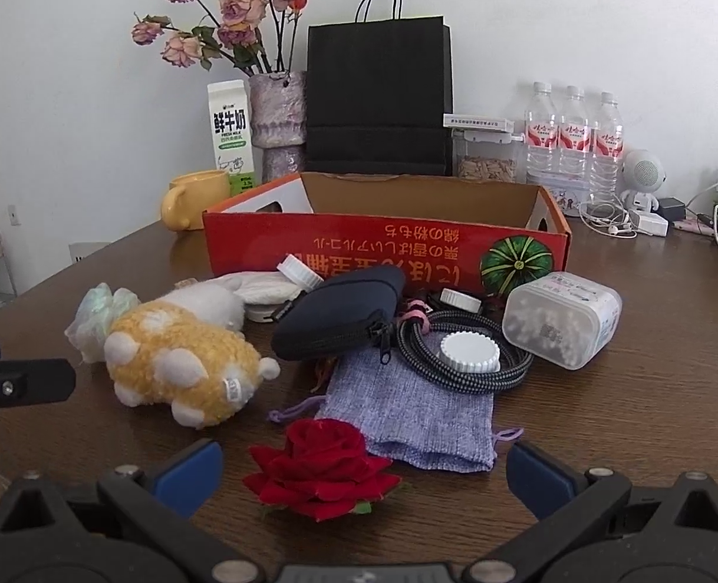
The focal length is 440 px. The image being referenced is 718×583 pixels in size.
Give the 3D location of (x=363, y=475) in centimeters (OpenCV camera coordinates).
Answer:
(0.2, 7.3, 16.5)

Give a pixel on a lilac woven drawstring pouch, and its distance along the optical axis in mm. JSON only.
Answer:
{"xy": [412, 416], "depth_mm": 219}

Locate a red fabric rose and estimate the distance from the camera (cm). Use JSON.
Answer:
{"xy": [321, 469], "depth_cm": 15.9}

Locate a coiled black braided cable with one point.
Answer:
(461, 383)

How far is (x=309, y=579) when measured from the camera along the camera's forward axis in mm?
49

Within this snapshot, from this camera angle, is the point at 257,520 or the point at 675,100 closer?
the point at 257,520

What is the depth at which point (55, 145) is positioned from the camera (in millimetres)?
1135

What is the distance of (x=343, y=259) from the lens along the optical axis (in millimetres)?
379

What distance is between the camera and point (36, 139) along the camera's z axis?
1.153 m

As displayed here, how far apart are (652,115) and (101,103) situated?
135.1 cm

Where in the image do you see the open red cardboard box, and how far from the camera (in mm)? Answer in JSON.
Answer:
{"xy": [389, 251], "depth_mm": 362}

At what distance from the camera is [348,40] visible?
0.696m

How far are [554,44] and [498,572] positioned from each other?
871 mm

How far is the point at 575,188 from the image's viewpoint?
0.649m

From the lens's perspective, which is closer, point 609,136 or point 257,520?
point 257,520

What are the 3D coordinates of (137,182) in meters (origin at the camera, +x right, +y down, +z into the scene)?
(-0.612, -0.317, 1.084)

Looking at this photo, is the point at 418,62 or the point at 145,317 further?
the point at 418,62

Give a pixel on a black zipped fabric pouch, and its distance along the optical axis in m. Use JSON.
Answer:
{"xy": [339, 313], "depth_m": 0.248}

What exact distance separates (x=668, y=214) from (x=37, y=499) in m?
0.889

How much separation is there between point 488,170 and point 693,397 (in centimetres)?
53.9

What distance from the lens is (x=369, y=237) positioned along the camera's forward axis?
36.2 cm

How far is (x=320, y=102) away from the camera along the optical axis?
75.2 centimetres
